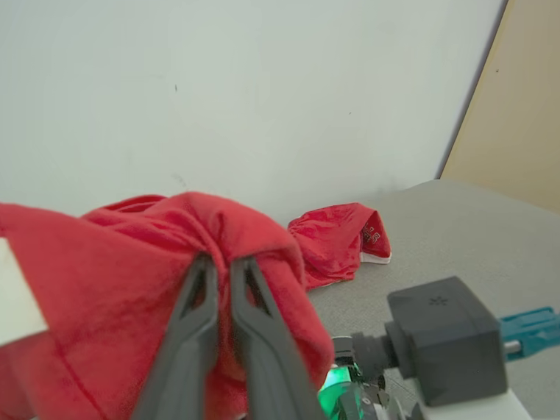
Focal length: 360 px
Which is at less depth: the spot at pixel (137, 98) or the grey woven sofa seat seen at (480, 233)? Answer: spot at pixel (137, 98)
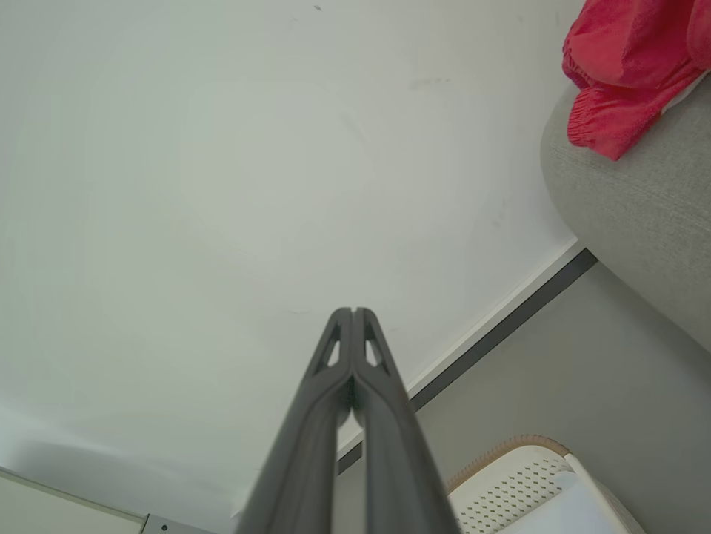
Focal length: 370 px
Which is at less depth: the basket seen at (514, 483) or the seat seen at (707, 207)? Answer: seat
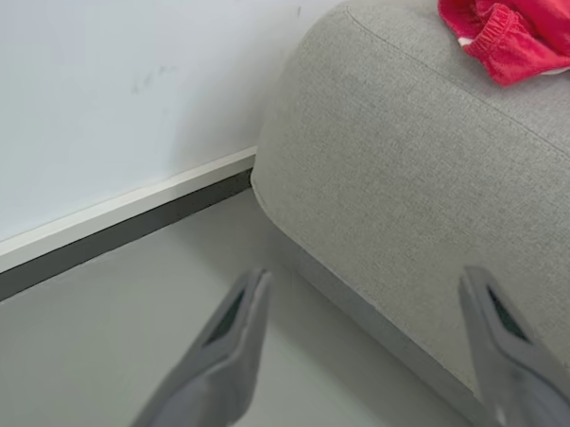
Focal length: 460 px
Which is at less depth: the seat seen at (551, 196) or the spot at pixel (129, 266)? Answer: seat seen at (551, 196)
